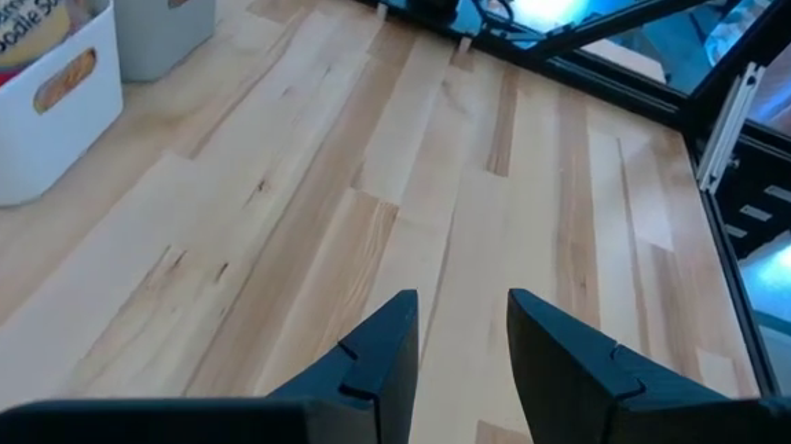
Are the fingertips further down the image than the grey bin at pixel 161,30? Yes.
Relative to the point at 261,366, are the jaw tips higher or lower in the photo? The jaw tips are higher in the photo.
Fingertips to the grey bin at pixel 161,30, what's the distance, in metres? About 0.355 metres from the grey bin at pixel 161,30.
